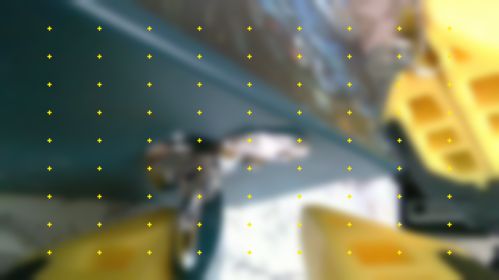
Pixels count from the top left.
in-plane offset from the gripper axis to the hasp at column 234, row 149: Left by 0.2 centimeters, up by 3.4 centimeters.
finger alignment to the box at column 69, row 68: Left by 2.3 centimeters, up by 5.8 centimeters.
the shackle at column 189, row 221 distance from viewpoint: 7.2 centimeters.
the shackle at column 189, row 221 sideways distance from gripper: Left by 1.2 centimeters.
